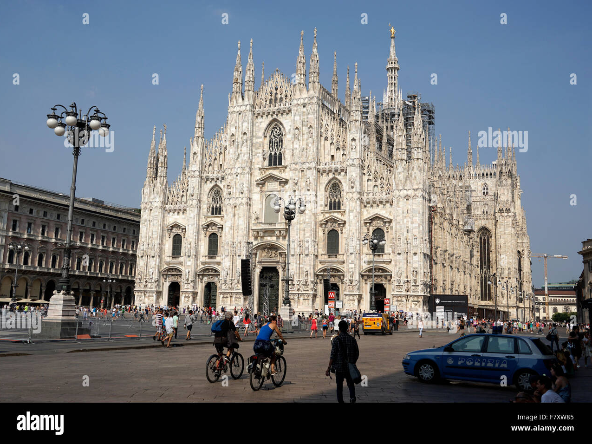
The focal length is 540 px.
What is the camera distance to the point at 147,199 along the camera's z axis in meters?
57.0

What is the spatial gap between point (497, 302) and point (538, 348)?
71.6 meters

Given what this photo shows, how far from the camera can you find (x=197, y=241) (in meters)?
54.5

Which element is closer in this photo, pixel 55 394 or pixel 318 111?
pixel 55 394

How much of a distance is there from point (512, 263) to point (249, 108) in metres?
46.6

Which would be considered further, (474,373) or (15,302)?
(15,302)

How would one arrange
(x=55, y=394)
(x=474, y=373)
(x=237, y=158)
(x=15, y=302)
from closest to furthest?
1. (x=55, y=394)
2. (x=474, y=373)
3. (x=15, y=302)
4. (x=237, y=158)

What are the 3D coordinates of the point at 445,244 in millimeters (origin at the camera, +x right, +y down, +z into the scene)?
(15901, 2392, 57333)

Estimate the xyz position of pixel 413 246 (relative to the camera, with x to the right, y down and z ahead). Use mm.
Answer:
(9954, 2072, 45857)

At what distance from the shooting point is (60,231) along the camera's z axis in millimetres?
63527

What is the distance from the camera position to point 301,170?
50.6 m

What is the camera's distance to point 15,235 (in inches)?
2273

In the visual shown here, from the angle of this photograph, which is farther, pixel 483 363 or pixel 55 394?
pixel 483 363

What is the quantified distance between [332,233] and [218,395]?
1607 inches

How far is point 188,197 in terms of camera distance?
182 feet

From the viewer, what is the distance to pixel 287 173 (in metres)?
52.1

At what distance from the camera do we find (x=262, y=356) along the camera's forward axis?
1089cm

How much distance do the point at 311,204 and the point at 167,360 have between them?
34.5 m

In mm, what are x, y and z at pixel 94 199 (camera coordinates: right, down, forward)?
(-27803, -3103, 74152)

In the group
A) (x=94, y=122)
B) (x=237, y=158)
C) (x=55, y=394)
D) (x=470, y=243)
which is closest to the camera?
(x=55, y=394)

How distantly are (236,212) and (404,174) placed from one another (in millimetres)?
16679

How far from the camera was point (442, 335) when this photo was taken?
36.4 m

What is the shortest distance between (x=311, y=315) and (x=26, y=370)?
31200mm
